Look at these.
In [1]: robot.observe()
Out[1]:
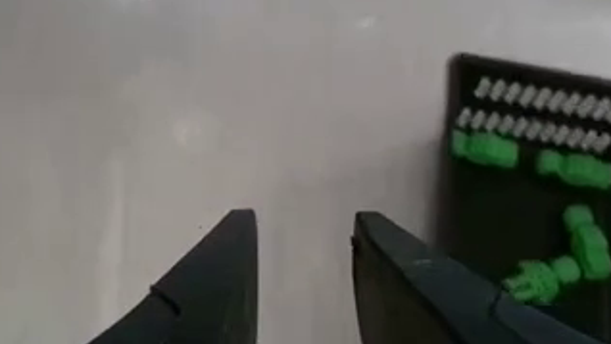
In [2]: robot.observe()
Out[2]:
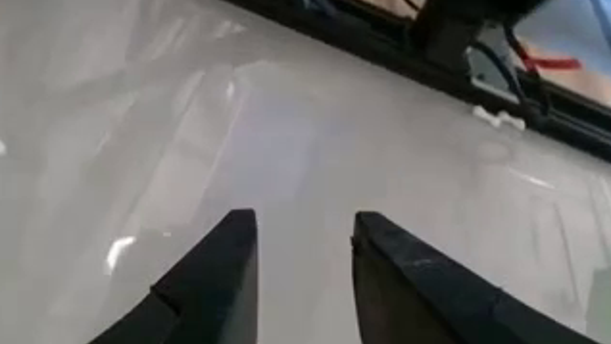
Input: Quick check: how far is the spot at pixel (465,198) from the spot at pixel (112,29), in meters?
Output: 0.289m
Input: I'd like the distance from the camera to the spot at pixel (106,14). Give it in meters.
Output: 0.459m
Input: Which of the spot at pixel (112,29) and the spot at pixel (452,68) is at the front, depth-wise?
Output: the spot at pixel (112,29)
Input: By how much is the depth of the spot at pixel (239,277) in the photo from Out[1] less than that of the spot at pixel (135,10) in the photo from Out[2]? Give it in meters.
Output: 0.396m
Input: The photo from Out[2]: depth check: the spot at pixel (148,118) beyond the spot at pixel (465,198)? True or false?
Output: false
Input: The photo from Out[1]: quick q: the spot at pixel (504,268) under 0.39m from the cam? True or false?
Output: true
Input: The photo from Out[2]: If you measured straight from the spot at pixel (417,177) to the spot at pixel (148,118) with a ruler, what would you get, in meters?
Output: 0.199m
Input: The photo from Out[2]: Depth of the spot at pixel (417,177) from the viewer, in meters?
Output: 0.466m
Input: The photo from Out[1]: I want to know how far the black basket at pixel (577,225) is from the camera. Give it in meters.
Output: 0.302m
